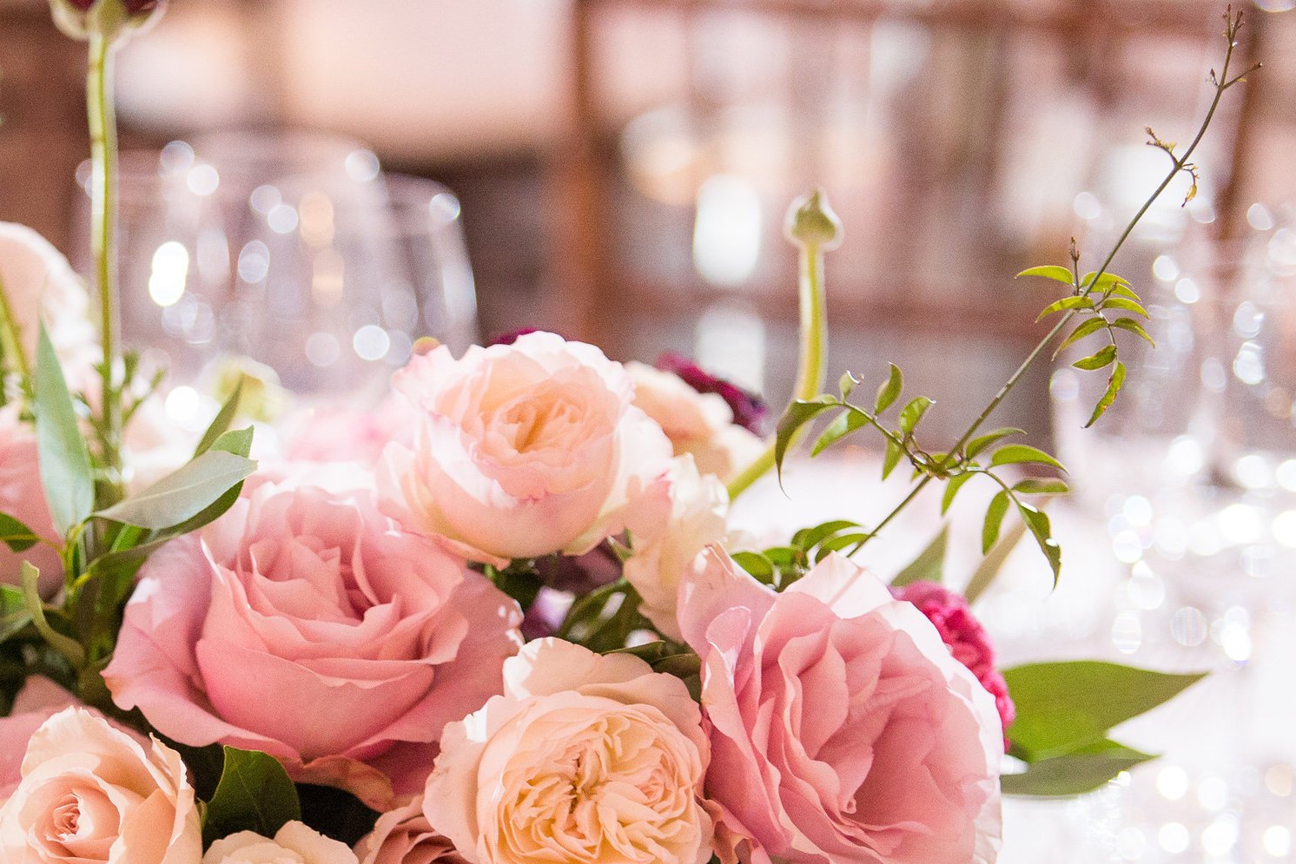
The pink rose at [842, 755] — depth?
Relative to the camera, the pink rose at [842, 755] sits at a depth of 920 mm.

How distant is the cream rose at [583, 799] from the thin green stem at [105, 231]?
As the crow flies, the thin green stem at [105, 231] to the cream rose at [583, 799] is 288 mm.

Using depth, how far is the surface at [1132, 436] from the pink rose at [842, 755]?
The surface at [1132, 436] and the pink rose at [842, 755] are 615 mm apart.

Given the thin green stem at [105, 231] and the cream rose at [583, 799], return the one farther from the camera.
Comparing the thin green stem at [105, 231] with the cream rose at [583, 799], the object at greater depth is the thin green stem.

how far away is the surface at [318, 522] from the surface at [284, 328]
The surface at [318, 522] lies at a distance from the surface at [284, 328] of about 735 mm.

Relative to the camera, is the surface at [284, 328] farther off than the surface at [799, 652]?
Yep.

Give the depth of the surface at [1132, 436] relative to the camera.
Relative to the camera, the surface at [1132, 436] sits at a depth of 1469 mm.

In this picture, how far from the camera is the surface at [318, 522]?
The surface at [318, 522] appears at a camera distance of 968 mm.

